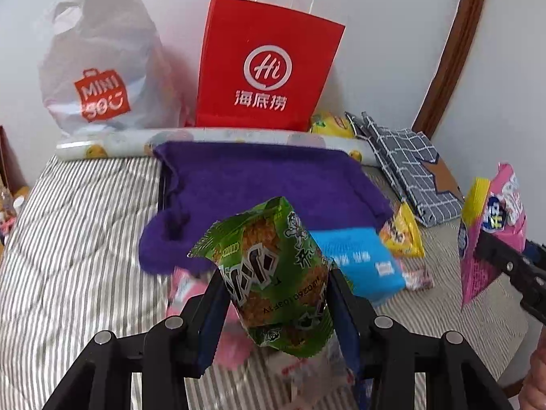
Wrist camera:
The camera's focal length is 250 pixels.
Input: Is the breadth of the green packet smaller than 6.8 centimeters?
Output: yes
Input: the depth at the red paper bag at (267, 57)? Answer in a sentence.
Output: The red paper bag at (267, 57) is at a depth of 36.1 centimeters.
Input: How do the white Miniso bag at (103, 70) and the green packet compare, which is closer to the camera? Answer in a sentence.
Output: The nearer to the camera, of the white Miniso bag at (103, 70) and the green packet, is the green packet.
